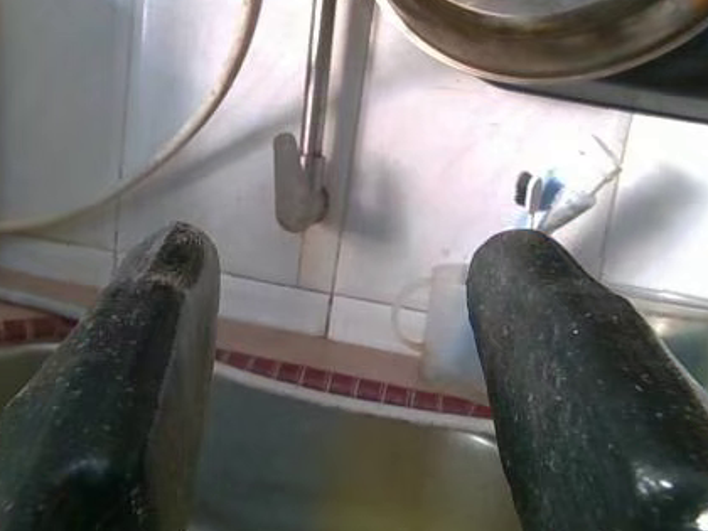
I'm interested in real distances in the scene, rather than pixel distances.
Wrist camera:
Point (319,91) and point (423,137) are 86 millimetres apart.
The picture puts point (423,137) at a depth of 507 millimetres.
Seen from the camera, point (319,91) lies at a depth of 480 millimetres.
Comparing how far point (174,49) and point (697,327) are from the camera, the nearer is point (697,327).
The z-distance from the camera to point (604,265) is 512 millimetres.
The distance from the camera to point (299,201) is 458 millimetres.
Seen from the camera, point (466,68) lies at a depth of 466 millimetres.
